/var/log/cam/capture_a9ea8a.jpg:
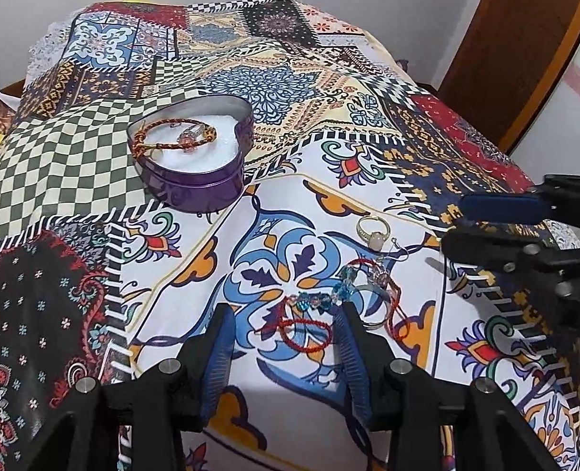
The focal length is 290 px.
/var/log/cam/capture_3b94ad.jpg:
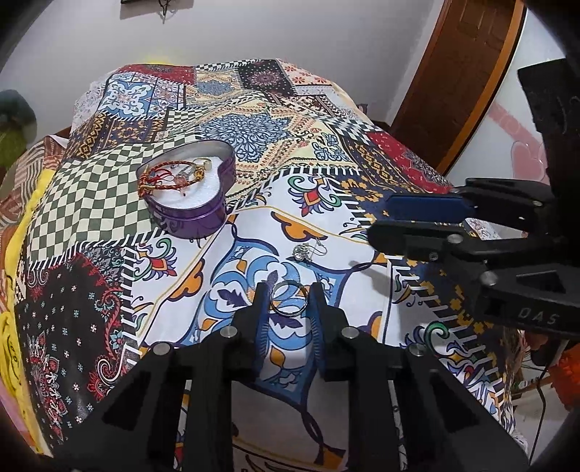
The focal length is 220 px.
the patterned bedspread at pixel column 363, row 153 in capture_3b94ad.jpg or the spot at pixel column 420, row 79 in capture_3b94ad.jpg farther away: the spot at pixel column 420, row 79 in capture_3b94ad.jpg
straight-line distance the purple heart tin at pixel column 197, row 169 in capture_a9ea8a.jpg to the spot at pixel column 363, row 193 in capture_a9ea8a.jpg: 0.11 m
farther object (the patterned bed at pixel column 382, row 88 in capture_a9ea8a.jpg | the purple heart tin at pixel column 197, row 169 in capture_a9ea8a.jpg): the patterned bed
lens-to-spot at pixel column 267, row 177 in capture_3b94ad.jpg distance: 0.21 m
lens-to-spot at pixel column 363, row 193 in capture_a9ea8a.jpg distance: 0.18 m
